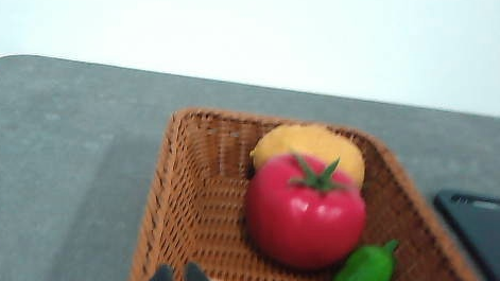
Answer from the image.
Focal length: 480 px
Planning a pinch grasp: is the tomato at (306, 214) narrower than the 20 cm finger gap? Yes.
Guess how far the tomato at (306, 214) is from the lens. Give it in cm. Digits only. 32
